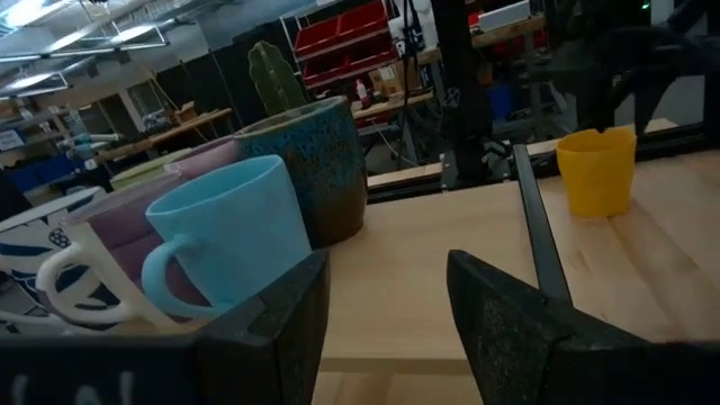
1. what sideways direction should the handle at (71, 254) move in to be centred in the image horizontally?
right
2. Sideways direction to move the gripper toward the white-and-blue mug at (34, 240)?
left
3. Does 5cm of forward motion overshoot the handle at (71, 254), in terms of where the gripper's fingertips end up? Return a boolean.
false
